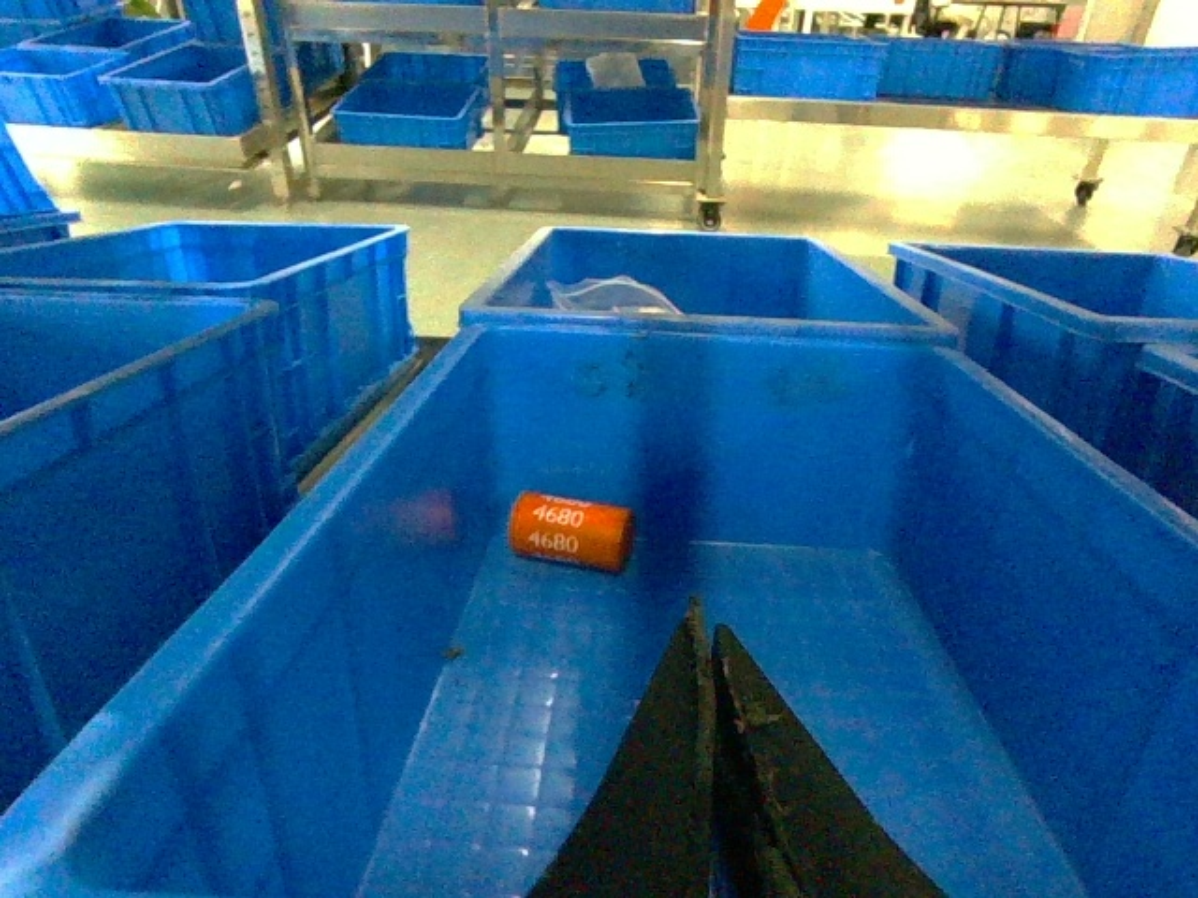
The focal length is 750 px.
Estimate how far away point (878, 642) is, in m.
0.46
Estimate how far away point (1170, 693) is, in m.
0.27
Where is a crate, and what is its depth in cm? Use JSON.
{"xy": [139, 448], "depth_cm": 40.1}
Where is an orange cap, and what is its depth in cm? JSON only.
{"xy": [588, 534], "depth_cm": 50.2}
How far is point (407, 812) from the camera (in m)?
0.34
